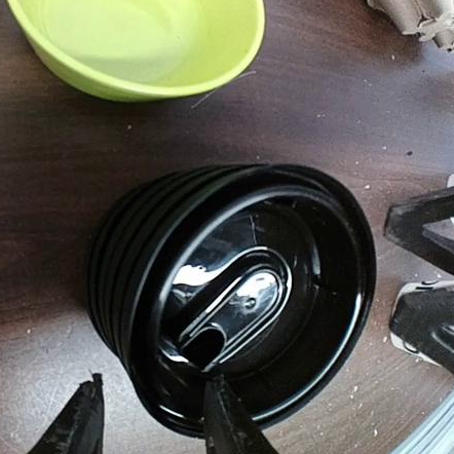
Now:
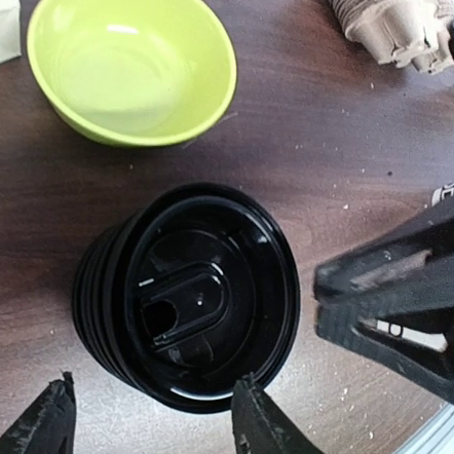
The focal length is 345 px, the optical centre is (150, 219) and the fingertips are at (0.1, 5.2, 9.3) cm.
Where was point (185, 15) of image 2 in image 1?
out of view
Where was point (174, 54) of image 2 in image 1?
out of view
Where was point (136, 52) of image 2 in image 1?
out of view
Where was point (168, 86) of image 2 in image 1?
[179, 31]
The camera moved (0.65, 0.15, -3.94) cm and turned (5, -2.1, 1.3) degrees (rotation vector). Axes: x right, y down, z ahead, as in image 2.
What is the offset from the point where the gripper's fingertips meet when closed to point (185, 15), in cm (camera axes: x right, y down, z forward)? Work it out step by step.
Match in image 1: out of view, so can't triangulate
Estimated depth ~ 18.7 cm
Right of the camera ~ 2.1 cm
Down from the camera ~ -12.5 cm
Offset = (right, down, depth) - fingertips = (2.1, -12.5, 18.7) - (0.1, 5.2, 9.3) = (2.0, -17.7, 9.4) cm
Between the fingers? no
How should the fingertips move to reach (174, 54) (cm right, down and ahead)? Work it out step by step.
Match in image 1: out of view, so can't triangulate
Estimated depth ~ 20.9 cm
Right of the camera ~ 1.5 cm
Down from the camera ~ -10.8 cm
Offset = (right, down, depth) - fingertips = (1.5, -10.8, 20.9) - (0.1, 5.2, 9.3) = (1.4, -16.0, 11.6) cm
Between the fingers? no
